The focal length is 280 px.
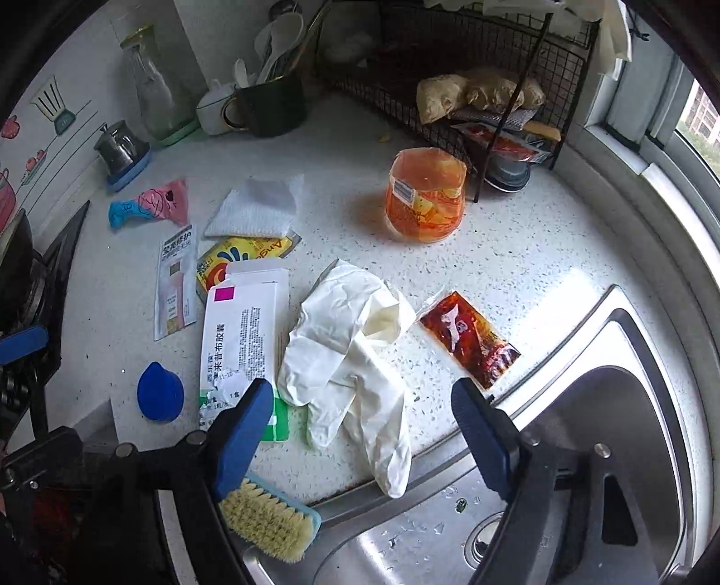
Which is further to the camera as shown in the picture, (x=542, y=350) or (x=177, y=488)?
(x=542, y=350)

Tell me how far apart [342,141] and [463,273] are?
11.18 inches

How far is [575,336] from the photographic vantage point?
0.21 meters

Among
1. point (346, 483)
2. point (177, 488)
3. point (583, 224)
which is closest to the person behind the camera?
point (177, 488)

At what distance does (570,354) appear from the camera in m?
0.20

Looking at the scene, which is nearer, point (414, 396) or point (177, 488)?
point (177, 488)

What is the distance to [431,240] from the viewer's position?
0.27m

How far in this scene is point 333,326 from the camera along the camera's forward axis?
0.723ft

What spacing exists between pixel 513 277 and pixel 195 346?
336 mm

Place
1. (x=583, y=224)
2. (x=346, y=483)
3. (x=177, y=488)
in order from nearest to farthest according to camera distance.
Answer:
(x=177, y=488) < (x=346, y=483) < (x=583, y=224)

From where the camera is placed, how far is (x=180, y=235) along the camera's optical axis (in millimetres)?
342

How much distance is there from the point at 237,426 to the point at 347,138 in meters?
0.42

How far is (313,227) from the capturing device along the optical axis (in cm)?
30.5

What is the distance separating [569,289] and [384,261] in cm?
20.0

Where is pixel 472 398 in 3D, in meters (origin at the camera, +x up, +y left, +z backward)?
(-0.037, -0.040, -0.087)

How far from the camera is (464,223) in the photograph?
0.931 ft

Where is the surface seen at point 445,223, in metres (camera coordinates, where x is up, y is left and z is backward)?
(0.066, -0.080, -0.249)

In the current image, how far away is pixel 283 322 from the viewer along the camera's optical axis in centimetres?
24.9

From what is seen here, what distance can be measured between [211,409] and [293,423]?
7.4 cm

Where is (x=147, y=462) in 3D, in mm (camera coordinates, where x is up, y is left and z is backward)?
(-48, 63, -51)

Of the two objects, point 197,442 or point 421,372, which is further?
point 421,372

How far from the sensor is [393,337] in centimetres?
22.7

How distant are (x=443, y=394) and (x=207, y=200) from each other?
41.4cm
